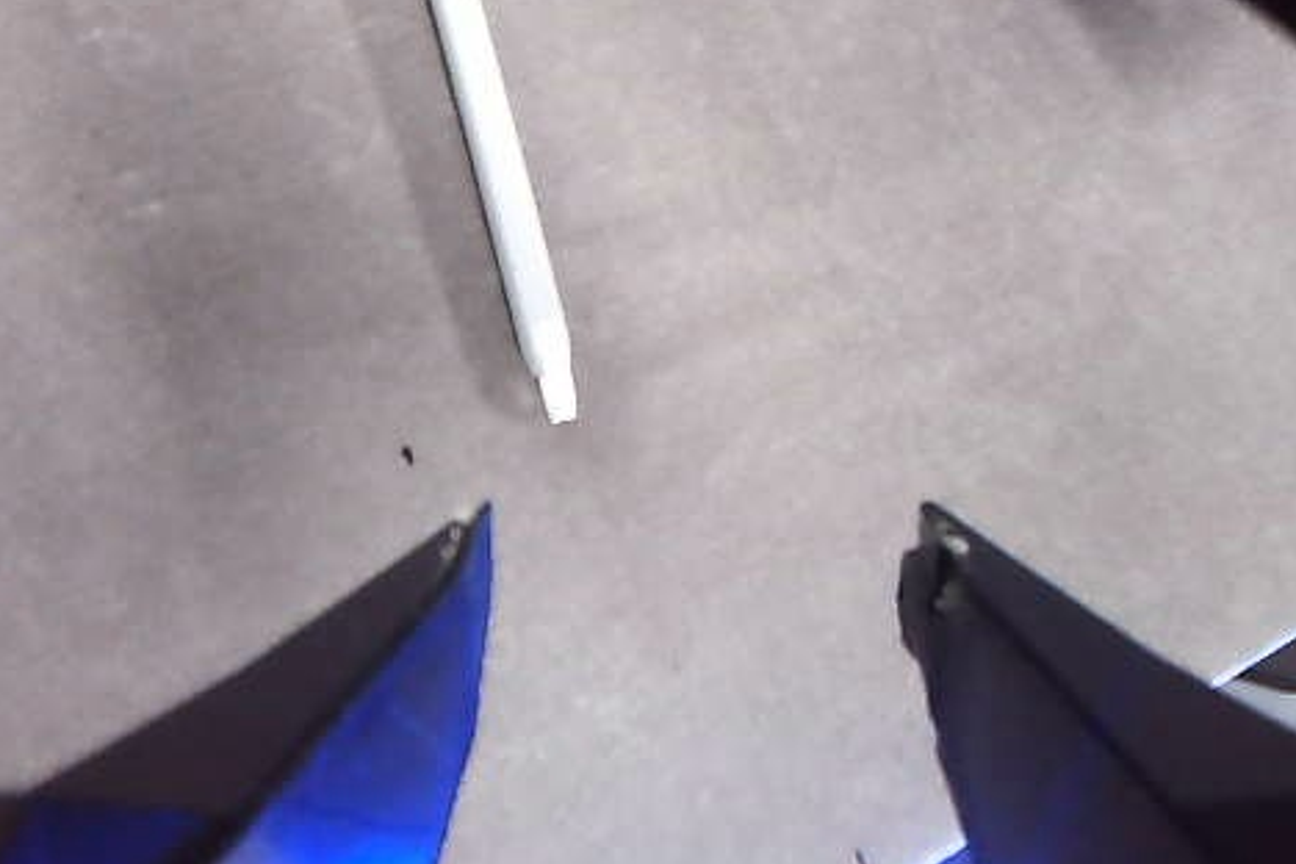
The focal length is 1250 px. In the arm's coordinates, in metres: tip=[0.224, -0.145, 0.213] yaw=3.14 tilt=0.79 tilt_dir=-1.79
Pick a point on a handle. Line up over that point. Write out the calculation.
Handle: pixel (499, 167)
Where the gripper would land: (530, 724)
Offset right in the image ~ -0.018 m
Offset up in the image ~ 0.144 m
Image right, in the arm's axes = (cos(yaw), sin(yaw)) = (cos(3.14), sin(3.14)) = (-1.000, 0.002)
Image up, in the arm's axes = (-sin(yaw), cos(yaw)) = (-0.002, -1.000)
Move = offset right * image right + offset up * image up = -0.018 * (-1.000, 0.002) + 0.144 * (-0.002, -1.000) = (0.018, -0.144) m
Target = tip + move = (0.224, -0.145) + (0.018, -0.144) = (0.242, -0.289) m
Length of the move = sqrt(0.018**2 + (-0.144)**2) = 0.145 m
Lined up before moving (within 0.02 m)? 0.145 >= 0.02, so no
